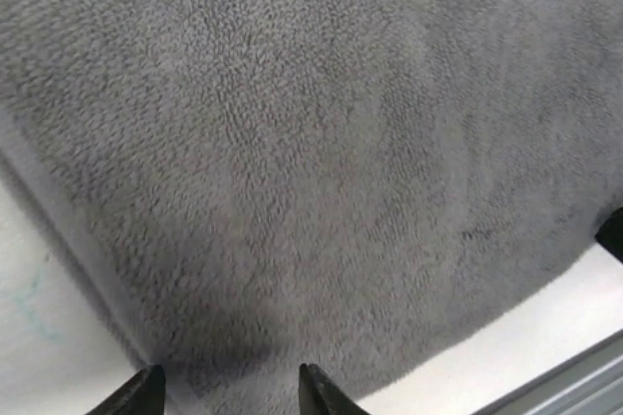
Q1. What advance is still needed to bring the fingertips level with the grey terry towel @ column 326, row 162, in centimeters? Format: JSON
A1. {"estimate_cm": 3}

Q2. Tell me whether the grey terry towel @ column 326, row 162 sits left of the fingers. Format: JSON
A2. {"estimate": false}

